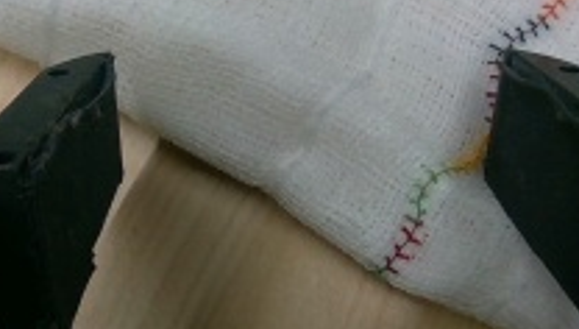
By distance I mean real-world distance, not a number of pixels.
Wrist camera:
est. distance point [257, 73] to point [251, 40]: 0.6 centimeters.
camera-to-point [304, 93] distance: 9.9 centimeters.
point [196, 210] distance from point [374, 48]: 4.2 centimeters.
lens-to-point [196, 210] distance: 10.7 centimeters.
